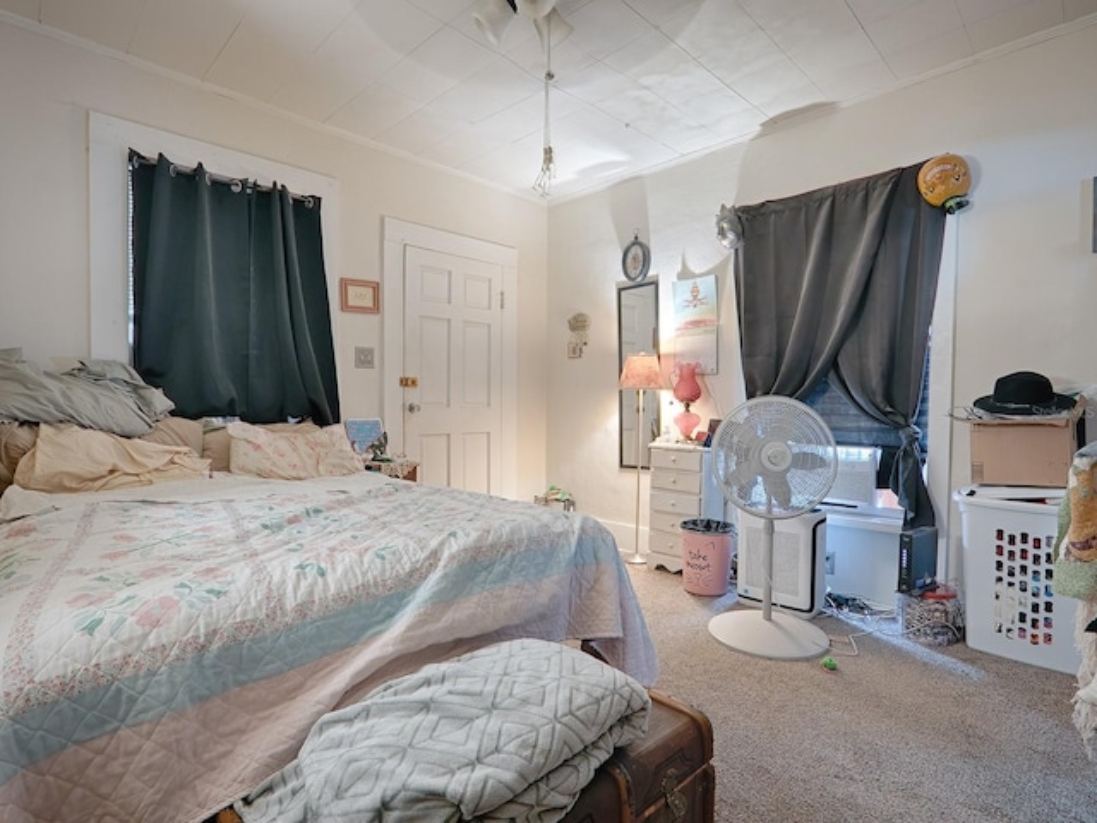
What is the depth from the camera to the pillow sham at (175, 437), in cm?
261.9
